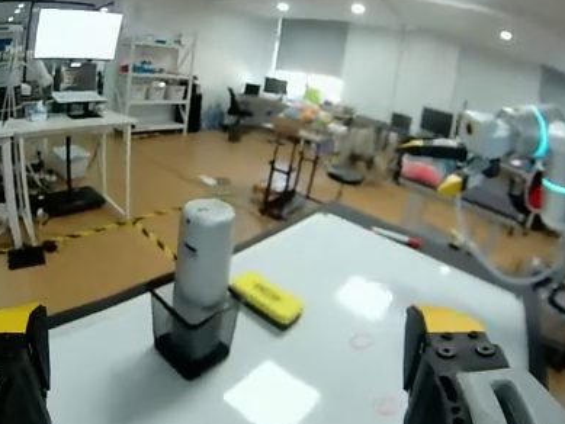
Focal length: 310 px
**Question:** How far away from the viewer does the point at (234, 202) sit? A rough figure will do. Spell it out.
**Answer:** Two hundred seventy-one centimetres

**Question:** Which of the point at (18, 73) and the point at (55, 262) is the camera farther from?
**Answer:** The point at (18, 73)

**Question:** What's the distance to the point at (436, 26) from the camera position? A rough figure will do. Spell it out.
**Answer:** Three hundred sixty-three centimetres

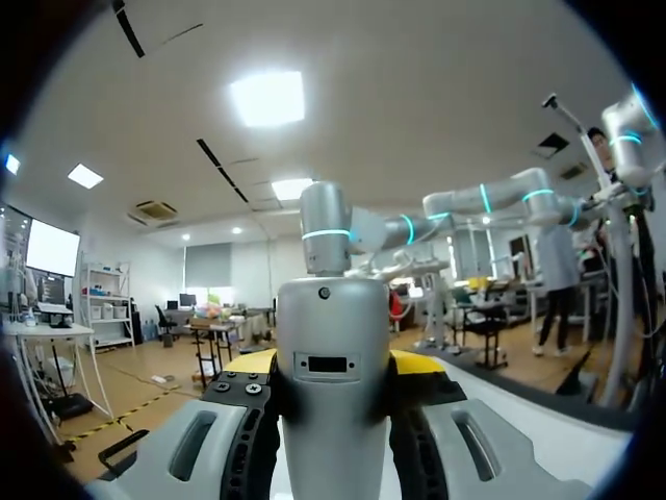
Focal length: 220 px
**Question:** How far away from the viewer does the point at (494, 256) sit? A rough figure will do. Spell it out.
**Answer:** Four hundred eleven centimetres

**Question:** Which of the point at (330, 348) and the point at (362, 199) is the camera farther from?
**Answer:** The point at (362, 199)

**Question:** What's the distance to the point at (255, 215) from the camera position? A rough figure will do. Spell it out.
**Answer:** Three hundred ninety-nine centimetres

